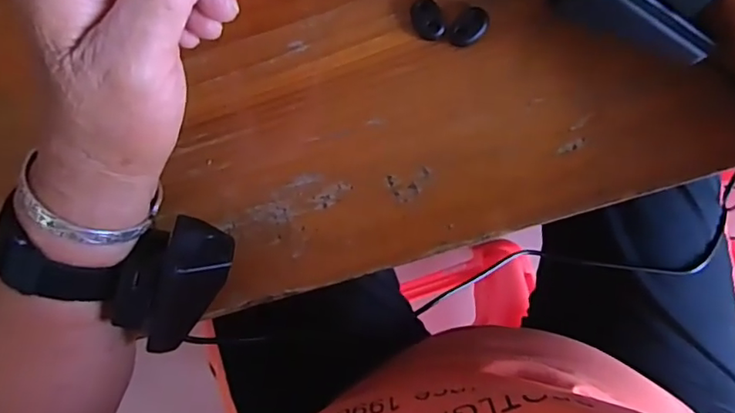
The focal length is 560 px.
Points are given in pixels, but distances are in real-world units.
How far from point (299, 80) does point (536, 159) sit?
0.132 metres

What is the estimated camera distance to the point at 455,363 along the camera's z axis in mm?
375

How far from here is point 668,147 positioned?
0.272 metres

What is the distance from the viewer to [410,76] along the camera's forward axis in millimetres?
291

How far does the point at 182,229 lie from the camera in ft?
0.829

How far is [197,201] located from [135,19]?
13.4cm

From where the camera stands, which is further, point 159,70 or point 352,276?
point 352,276

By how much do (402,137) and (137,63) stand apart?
14.4 centimetres

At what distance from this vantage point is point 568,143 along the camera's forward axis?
28.2cm

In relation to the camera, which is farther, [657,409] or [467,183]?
[657,409]

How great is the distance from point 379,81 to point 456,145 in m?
0.054

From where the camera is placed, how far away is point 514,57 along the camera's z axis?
282mm

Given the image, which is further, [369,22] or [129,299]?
[369,22]

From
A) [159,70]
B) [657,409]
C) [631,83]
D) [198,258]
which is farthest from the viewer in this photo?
[657,409]

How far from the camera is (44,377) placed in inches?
10.39

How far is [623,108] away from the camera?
10.76 inches

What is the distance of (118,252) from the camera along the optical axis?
9.60 inches

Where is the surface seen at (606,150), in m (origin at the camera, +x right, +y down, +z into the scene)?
(0.122, -0.028, 0.278)

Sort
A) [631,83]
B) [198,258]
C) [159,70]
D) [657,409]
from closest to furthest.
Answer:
1. [159,70]
2. [198,258]
3. [631,83]
4. [657,409]

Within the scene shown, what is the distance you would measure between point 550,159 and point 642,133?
4.6cm

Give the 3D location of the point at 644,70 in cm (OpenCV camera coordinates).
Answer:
(13.6, -6.7, 26.7)

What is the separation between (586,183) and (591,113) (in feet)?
0.118

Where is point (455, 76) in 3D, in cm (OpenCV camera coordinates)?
(4.6, -6.8, 28.7)
